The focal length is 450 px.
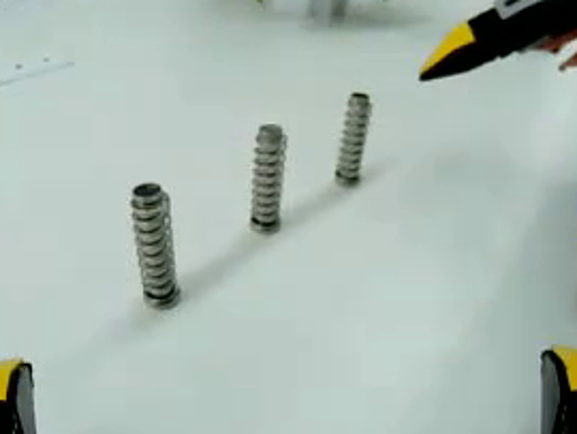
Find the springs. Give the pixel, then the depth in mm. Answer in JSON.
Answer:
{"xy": [268, 176], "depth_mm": 228}

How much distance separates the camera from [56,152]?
0.293m

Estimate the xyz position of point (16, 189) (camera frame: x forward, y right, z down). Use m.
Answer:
(0.254, -0.174, -0.013)

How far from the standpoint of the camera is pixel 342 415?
16.1 centimetres

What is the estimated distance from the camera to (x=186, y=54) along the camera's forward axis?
48.4cm

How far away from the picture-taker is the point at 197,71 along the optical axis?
44.2 cm

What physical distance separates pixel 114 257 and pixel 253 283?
2.82 inches

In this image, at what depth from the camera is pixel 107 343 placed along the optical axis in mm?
176

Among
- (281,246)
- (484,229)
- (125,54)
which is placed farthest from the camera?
(125,54)

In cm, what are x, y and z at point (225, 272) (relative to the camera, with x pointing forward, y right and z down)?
(21.9, -3.0, 2.7)

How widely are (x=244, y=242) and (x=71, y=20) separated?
0.576 meters

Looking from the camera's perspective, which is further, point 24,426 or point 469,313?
point 469,313

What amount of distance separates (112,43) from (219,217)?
0.376 metres

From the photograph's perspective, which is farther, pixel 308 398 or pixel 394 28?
pixel 394 28

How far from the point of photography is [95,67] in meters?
0.434

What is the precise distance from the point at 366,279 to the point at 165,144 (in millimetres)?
176

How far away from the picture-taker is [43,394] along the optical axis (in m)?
0.151

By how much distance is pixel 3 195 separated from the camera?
24.6cm
